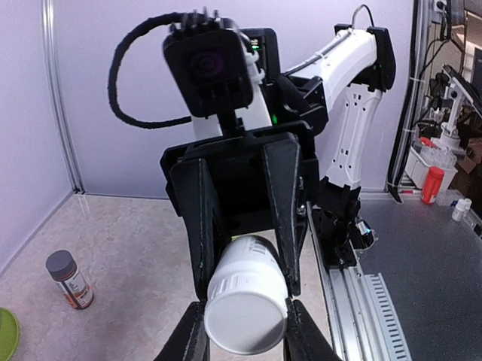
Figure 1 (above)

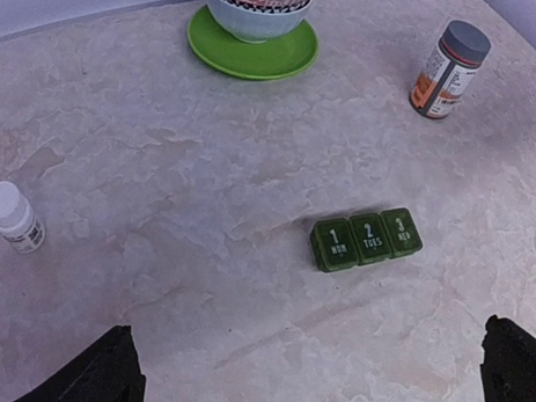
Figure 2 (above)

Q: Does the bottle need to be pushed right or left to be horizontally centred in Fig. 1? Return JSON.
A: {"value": "right"}
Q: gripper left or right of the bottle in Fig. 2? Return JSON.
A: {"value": "right"}
